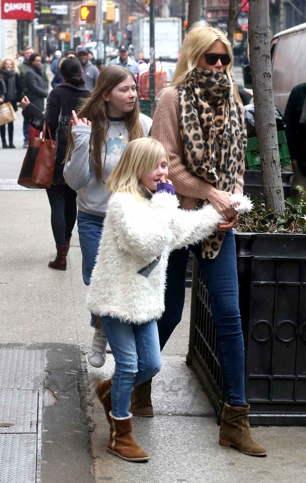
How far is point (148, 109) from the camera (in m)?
12.742
